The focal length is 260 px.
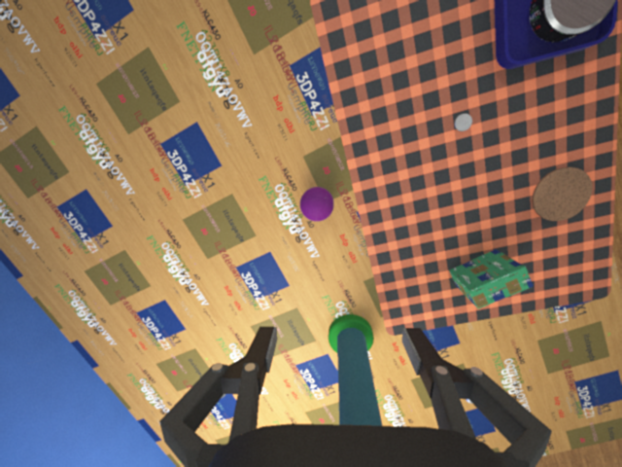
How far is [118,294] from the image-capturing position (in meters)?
0.543

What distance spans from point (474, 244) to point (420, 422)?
0.428 metres

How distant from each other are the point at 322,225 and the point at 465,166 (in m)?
0.253

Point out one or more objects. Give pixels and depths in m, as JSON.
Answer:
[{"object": "coin", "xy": [463, 122], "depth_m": 0.400}, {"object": "box", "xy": [491, 278], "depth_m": 0.400}, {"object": "ball", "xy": [317, 203], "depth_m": 0.400}, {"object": "coaster", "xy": [562, 194], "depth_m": 0.418}]

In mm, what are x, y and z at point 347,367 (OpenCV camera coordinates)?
(58, 211, 409)

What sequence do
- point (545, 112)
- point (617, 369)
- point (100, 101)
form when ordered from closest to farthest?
point (545, 112) < point (100, 101) < point (617, 369)

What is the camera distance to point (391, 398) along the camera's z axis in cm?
57.0

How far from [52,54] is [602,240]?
958 mm

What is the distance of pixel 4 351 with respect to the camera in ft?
1.613

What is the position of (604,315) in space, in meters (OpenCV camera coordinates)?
(0.542, 0.151, 0.477)

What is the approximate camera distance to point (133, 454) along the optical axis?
61.3 centimetres

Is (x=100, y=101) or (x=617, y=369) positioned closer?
(x=100, y=101)

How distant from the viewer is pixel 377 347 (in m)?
0.534

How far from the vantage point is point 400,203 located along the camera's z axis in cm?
44.5

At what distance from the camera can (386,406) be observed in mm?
577

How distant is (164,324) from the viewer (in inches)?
21.93

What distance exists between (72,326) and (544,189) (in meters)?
0.964

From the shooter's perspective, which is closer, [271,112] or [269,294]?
[271,112]
